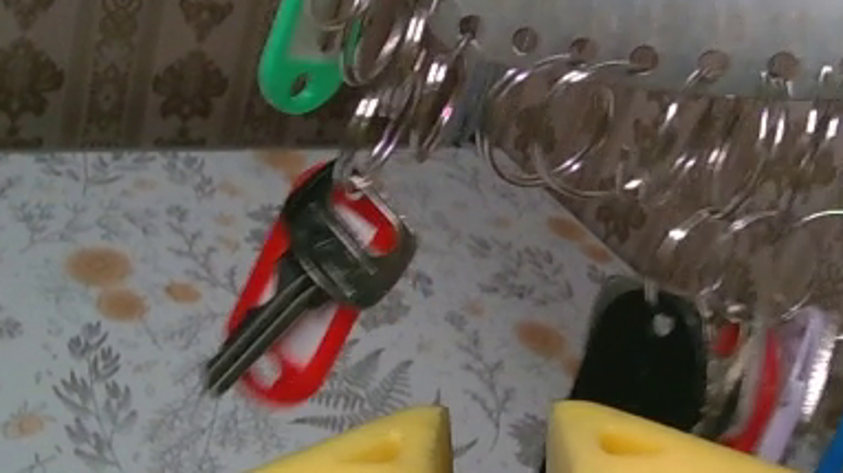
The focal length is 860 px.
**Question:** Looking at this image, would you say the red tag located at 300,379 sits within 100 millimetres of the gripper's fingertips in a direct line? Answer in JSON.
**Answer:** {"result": true}

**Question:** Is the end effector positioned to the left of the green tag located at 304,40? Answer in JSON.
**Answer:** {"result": false}

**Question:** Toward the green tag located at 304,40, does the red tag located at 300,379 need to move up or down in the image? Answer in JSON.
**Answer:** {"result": "up"}

